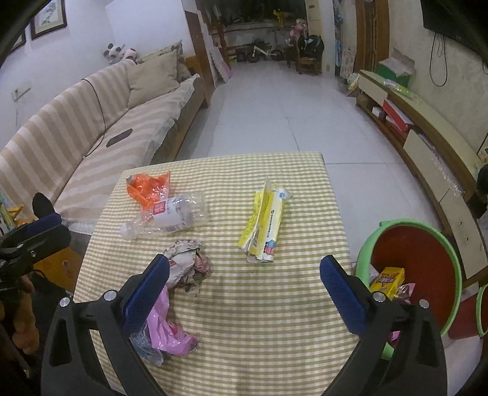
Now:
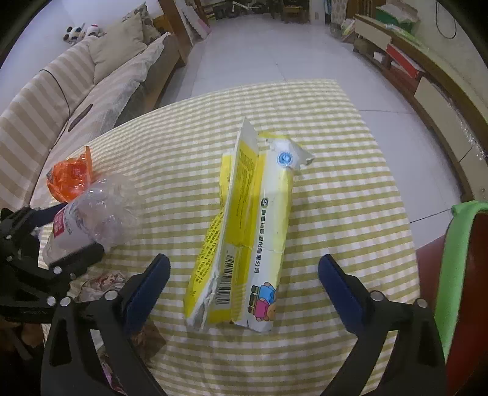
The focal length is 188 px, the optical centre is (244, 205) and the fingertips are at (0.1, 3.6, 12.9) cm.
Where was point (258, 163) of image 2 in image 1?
[271, 196]
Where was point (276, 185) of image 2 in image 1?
[277, 205]
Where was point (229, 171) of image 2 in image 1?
[259, 198]
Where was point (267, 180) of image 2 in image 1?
[274, 203]
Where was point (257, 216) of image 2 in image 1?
[269, 216]
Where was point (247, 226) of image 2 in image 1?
[265, 219]
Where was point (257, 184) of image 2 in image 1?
[270, 204]
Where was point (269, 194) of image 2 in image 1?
[274, 208]
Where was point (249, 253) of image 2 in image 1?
[265, 230]
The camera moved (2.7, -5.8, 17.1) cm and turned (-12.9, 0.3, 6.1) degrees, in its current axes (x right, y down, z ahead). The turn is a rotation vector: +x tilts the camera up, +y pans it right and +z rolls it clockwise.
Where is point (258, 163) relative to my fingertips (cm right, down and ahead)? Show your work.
Match in image 1: (271, 196)
Lens distortion: small
Corrected for the turn = (271, 196) rotated by (12.9, -0.3, -6.1) degrees = (268, 150)
Parallax in y = 150 - 163 = -13 px
Pixels from centre = 150 - 205 = -55 px
Depth = (focal length × move down - pixels from centre × move ahead) / parallax = (188 × (-5.8) - (-55) × 17.1) / (-13) = (-1090.4 - (-940.5)) / (-13) = -149.9 / (-13) = 11.5 cm
Right of the camera = (x - centre x) × depth / focal length = (258 - 244) × 11.5 / 188 = 0.9 cm
Down from the camera = (y - centre y) × depth / focal length = (163 - 205) × 11.5 / 188 = -2.6 cm
From the fingertips = (right, down, depth) - fingertips = (0.9, -2.6, 11.5) - (0.1, 3.6, 12.9) = (0.8, -6.2, -1.4) cm
Between the fingers? no
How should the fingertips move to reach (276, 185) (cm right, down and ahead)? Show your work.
Match in image 1: (277, 205)
Lens distortion: small
Corrected for the turn = (277, 205) rotated by (12.9, -0.3, -6.1) degrees = (274, 158)
Parallax in y = 158 - 185 = -27 px
Pixels from centre = 158 - 205 = -47 px
Depth = (focal length × move down - pixels from centre × move ahead) / parallax = (188 × (-5.8) - (-47) × 17.1) / (-27) = (-1090.4 - (-803.7)) / (-27) = -286.7 / (-27) = 10.6 cm
Right of the camera = (x - centre x) × depth / focal length = (276 - 244) × 10.6 / 188 = 1.8 cm
Down from the camera = (y - centre y) × depth / focal length = (185 - 205) × 10.6 / 188 = -1.1 cm
From the fingertips = (right, down, depth) - fingertips = (1.8, -1.1, 10.6) - (0.1, 3.6, 12.9) = (1.7, -4.7, -2.3) cm
Between the fingers? no
